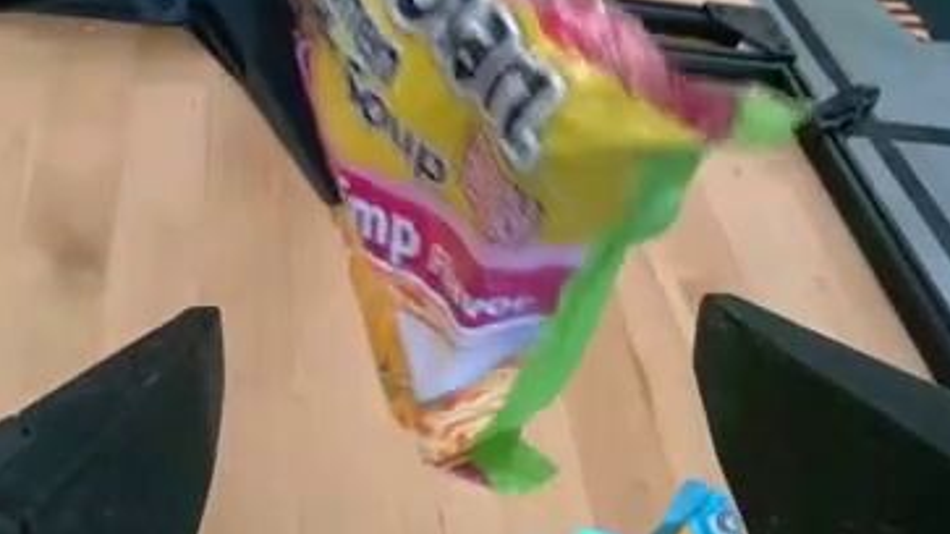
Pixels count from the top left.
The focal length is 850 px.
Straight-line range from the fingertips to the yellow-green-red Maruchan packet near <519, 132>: 3.6 centimetres.
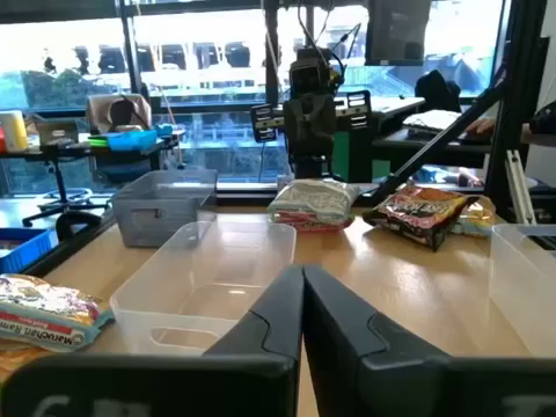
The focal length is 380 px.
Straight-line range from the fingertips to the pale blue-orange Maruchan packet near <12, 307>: 31.7 centimetres.
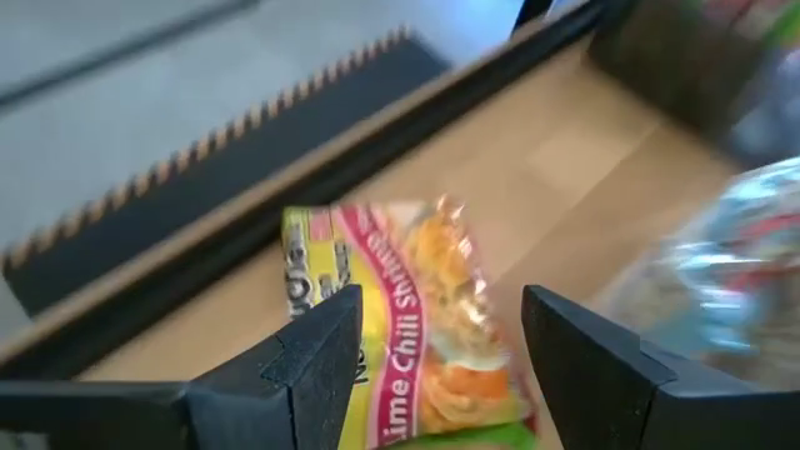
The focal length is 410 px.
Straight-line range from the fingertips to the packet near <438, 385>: 8.6 centimetres.
